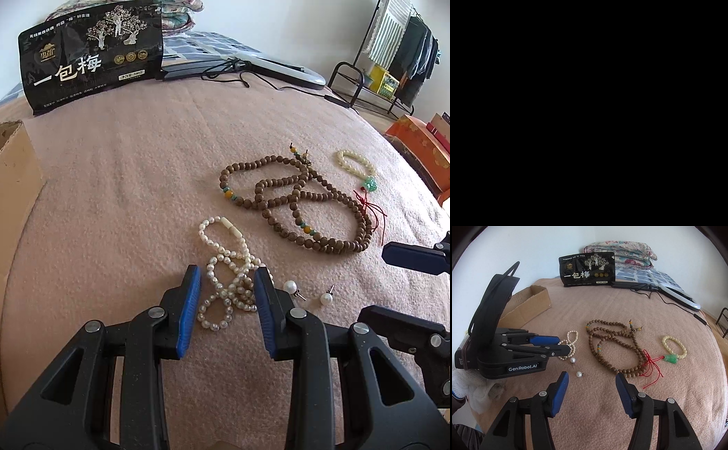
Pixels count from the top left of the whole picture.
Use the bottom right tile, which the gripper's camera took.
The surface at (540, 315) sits 28 cm from the camera.
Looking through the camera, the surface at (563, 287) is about 42 cm away.
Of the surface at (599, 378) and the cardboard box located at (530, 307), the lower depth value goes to the surface at (599, 378).
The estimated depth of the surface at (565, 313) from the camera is 27 cm.
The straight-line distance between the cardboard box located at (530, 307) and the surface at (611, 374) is 26 cm.
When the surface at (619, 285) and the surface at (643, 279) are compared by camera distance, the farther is the surface at (643, 279).
